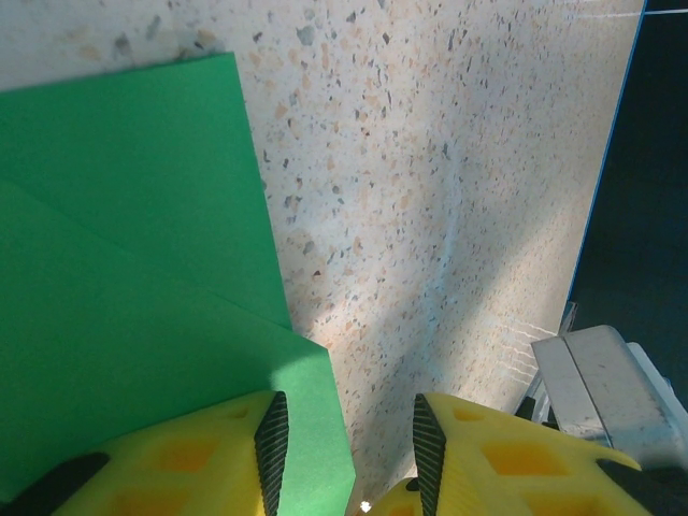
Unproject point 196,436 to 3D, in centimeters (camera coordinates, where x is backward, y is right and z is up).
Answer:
(-6.9, -2.4, -3.0)

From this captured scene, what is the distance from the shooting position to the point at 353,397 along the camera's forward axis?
13.3cm

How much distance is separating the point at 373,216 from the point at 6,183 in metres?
0.08

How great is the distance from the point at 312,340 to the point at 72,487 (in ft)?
0.20

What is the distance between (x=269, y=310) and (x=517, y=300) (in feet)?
0.80

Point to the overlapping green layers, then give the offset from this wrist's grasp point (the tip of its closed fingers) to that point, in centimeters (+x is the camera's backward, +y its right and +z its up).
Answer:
[129,269], offset (3.1, -3.3, 3.2)

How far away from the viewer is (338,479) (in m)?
0.12

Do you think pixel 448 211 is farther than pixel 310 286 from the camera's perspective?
Yes

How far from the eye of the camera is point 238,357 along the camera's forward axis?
82 mm

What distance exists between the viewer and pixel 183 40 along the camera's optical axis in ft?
0.20

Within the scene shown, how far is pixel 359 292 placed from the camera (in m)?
0.12

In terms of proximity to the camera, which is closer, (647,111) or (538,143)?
(538,143)

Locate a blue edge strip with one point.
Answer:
(603, 162)

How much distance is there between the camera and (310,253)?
0.318 ft

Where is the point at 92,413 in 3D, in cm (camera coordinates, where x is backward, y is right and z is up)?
(-6.2, -3.8, -2.4)

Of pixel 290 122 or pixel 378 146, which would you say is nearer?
pixel 290 122

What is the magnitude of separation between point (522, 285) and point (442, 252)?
15.8 cm

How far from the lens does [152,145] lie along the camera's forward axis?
6.0 cm

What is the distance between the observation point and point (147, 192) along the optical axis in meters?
0.06
